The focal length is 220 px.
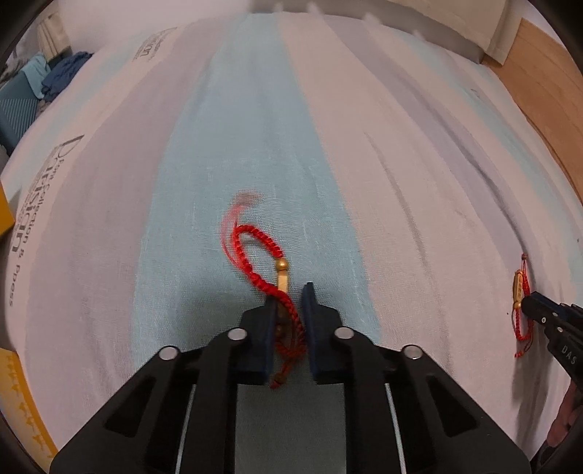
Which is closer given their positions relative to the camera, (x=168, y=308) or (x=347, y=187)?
(x=168, y=308)

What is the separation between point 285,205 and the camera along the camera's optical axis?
147 mm

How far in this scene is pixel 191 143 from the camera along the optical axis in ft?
0.57

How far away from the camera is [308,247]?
0.13m

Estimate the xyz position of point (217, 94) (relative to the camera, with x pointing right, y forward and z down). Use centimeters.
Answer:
(-8.9, 22.1, -17.5)

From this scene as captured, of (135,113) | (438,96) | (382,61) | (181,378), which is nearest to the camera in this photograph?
(181,378)

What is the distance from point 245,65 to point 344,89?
6.51 inches

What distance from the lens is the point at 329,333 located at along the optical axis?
8.0 cm

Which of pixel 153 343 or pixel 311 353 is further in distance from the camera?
pixel 153 343

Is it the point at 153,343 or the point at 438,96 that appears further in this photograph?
the point at 438,96

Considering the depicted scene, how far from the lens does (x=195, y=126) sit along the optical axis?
18.7cm

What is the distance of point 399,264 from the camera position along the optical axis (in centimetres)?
13.1

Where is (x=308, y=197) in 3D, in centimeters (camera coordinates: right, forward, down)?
(1.2, 15.2, -2.9)

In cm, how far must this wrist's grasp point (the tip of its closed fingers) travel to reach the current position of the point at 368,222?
7.2

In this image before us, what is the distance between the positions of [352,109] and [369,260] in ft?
0.61

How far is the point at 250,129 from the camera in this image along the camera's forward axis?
0.19 m

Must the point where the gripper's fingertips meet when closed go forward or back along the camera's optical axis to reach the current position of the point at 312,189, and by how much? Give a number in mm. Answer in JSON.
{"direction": "forward", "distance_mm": 25}

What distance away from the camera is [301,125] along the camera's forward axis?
194 mm

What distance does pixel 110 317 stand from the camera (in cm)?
10.1

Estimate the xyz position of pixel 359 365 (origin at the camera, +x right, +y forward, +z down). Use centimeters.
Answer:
(2.2, 6.1, 4.0)

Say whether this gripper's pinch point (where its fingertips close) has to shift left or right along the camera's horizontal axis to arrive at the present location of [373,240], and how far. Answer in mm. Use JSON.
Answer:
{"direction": "right", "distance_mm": 54}

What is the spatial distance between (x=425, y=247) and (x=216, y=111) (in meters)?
0.23

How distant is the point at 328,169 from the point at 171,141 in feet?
0.49

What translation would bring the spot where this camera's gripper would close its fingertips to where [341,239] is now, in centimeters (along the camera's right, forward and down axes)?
(3.2, 0.6, -3.5)

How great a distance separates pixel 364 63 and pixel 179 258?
1.500 ft

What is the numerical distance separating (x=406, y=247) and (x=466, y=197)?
0.372ft

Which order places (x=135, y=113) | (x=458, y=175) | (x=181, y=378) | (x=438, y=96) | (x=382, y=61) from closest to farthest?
(x=181, y=378) < (x=458, y=175) < (x=135, y=113) < (x=438, y=96) < (x=382, y=61)
